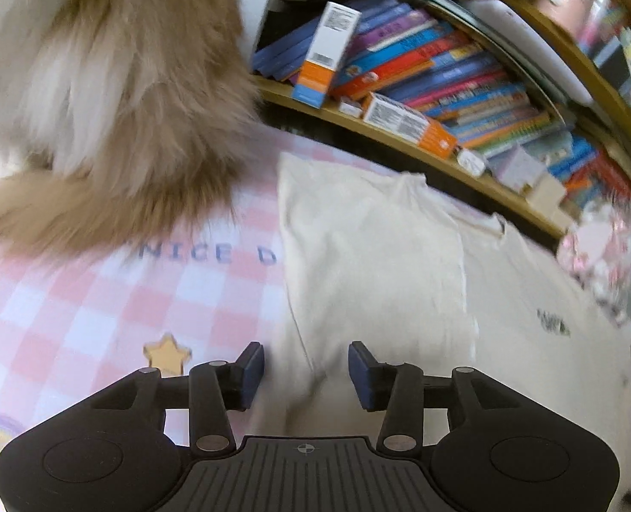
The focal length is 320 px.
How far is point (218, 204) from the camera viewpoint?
0.768 ft

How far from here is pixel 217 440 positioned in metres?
0.06

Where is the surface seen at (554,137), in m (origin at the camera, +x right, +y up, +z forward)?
(0.434, 0.221, 0.431)

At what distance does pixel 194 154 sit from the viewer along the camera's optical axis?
0.20 m

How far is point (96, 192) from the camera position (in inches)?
6.44

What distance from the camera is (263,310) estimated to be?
18.3cm

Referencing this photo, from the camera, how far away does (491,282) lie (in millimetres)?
301

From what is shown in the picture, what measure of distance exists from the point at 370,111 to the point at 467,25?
0.20m

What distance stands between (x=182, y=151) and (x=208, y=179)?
46 mm

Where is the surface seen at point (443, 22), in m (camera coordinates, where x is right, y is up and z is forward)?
(0.185, 0.339, 0.342)

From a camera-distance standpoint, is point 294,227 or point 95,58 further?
point 294,227

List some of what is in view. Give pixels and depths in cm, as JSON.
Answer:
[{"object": "pink-and-white checked bed cover", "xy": [71, 311], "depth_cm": 13.3}]

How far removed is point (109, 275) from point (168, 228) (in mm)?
55

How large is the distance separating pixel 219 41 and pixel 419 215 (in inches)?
10.44

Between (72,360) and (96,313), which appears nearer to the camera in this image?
(72,360)

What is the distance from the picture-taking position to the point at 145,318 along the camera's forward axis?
0.15m

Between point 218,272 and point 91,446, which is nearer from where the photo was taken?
point 91,446

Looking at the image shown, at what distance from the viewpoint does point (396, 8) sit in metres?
0.34
